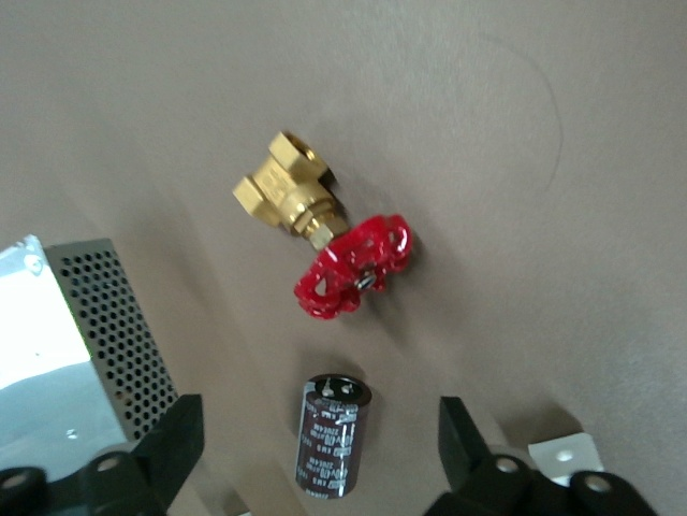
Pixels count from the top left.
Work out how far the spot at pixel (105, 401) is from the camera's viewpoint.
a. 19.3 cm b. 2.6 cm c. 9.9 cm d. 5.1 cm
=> a.
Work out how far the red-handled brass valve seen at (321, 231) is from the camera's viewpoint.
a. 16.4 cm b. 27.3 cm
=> a.
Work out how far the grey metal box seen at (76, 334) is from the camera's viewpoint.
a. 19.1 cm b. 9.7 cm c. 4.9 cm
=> a.
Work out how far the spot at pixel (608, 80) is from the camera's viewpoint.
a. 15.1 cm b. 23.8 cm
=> a.
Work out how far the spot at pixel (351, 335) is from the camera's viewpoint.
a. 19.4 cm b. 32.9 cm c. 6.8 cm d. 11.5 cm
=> a.
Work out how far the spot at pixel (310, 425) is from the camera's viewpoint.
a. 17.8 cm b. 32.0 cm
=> a.
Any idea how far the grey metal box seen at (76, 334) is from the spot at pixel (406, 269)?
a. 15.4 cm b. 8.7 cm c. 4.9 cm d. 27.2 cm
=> a.
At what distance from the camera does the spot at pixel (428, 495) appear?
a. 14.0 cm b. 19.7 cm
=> b.
